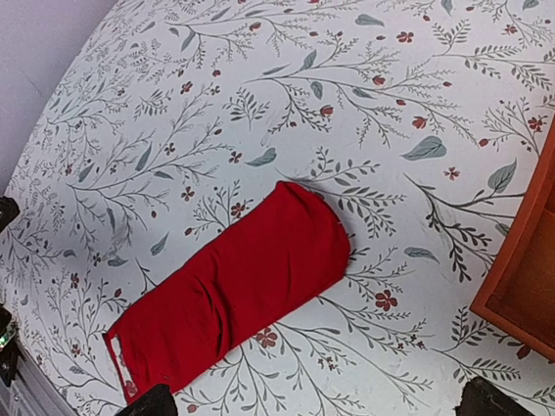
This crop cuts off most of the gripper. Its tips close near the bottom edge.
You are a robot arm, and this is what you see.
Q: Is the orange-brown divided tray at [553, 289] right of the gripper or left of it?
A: right
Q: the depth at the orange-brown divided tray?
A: about 180mm
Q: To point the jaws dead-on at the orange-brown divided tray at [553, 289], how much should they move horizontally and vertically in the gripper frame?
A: right: 157mm; down: 23mm
